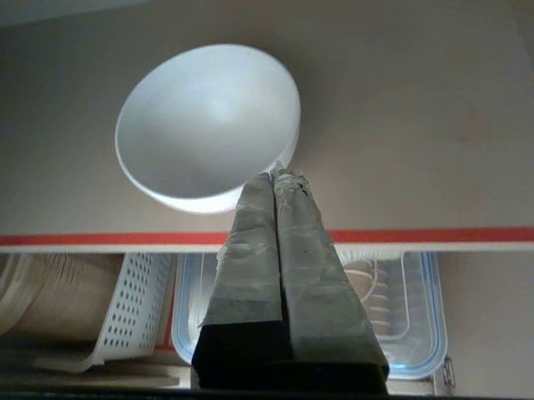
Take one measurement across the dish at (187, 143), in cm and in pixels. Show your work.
Actual span ~ 12.4 cm
Edge pixels: (136, 185), (283, 66)
Span in pixels = sqrt((283 - 136)**2 + (185 - 66)**2) = 189 px
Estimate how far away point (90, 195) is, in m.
0.295
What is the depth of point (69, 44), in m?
0.375
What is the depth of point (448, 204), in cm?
23.1
